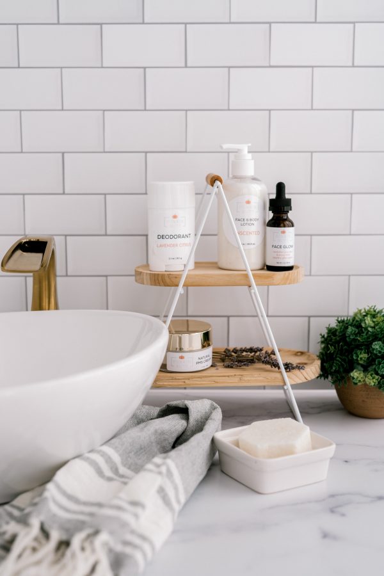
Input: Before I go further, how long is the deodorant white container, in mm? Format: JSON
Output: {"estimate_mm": 111}
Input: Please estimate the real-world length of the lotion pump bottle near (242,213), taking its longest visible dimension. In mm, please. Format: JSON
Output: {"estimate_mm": 158}
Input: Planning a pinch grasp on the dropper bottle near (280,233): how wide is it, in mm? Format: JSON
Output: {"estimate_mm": 35}
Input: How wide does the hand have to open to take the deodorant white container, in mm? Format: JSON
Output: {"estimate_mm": 57}
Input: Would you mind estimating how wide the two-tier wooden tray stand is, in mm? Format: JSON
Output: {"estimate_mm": 224}
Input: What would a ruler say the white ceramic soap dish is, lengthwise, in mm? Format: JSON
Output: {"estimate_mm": 116}
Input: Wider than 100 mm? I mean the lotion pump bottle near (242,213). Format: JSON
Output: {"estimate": false}
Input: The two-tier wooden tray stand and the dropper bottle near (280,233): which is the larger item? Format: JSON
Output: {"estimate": "two-tier wooden tray stand"}
